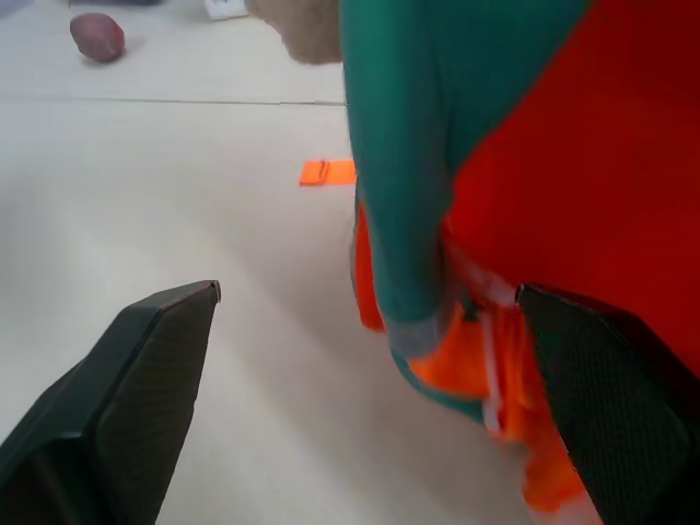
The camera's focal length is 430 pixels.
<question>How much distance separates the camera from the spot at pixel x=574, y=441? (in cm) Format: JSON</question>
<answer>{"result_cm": 8}</answer>
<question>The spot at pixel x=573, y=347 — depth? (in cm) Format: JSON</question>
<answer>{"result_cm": 8}</answer>
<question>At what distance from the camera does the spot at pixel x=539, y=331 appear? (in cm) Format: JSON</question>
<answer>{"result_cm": 9}</answer>
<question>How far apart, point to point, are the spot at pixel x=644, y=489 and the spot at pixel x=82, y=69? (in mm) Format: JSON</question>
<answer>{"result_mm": 585}</answer>
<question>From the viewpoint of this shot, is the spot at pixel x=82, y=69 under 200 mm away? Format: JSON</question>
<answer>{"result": false}</answer>
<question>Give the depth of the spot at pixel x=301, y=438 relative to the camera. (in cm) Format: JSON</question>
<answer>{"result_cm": 19}</answer>
